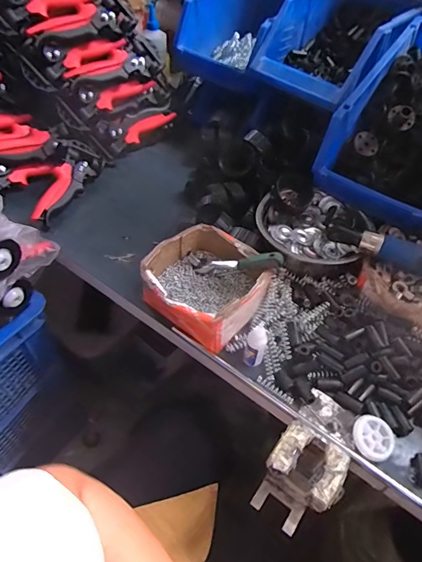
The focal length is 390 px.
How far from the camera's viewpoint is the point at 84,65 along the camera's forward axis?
30.25 inches

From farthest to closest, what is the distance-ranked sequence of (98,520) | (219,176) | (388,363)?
(219,176)
(388,363)
(98,520)

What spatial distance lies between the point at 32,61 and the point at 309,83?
0.52m

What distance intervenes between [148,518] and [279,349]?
27.4 cm

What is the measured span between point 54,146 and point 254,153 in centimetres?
38.9

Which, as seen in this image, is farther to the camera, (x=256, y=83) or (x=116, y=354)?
(x=116, y=354)

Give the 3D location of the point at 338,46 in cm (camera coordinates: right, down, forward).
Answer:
(26.3, -48.4, 81.5)

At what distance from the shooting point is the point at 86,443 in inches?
40.11

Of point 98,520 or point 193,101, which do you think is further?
point 193,101

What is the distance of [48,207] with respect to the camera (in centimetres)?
70.5

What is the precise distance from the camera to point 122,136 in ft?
2.75

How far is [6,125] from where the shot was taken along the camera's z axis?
786mm

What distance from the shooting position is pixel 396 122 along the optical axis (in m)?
0.65

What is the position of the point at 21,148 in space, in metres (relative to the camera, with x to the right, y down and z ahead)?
(-0.358, -0.250, 0.747)

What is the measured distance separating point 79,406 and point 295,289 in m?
0.67

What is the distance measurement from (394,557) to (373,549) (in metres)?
0.03

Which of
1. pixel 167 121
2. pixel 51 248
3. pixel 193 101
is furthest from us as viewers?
pixel 193 101

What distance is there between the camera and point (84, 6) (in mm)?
756

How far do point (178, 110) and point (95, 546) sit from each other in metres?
0.93

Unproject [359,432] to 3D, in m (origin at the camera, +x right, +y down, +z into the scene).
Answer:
(0.174, 0.178, 0.463)

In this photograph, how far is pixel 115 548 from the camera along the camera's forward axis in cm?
34.2

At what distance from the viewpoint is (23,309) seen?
65.8 centimetres

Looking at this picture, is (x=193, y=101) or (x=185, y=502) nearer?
(x=185, y=502)
